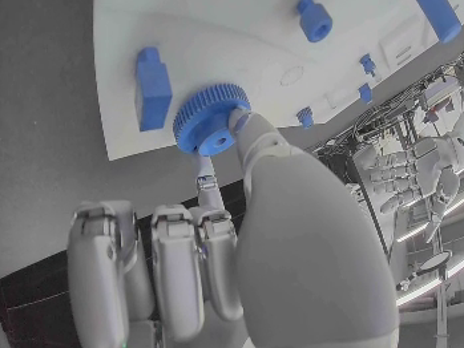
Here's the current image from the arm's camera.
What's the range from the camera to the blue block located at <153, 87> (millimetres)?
Roughly 63 millimetres.
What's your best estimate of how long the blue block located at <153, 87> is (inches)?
Roughly 1.3 inches.
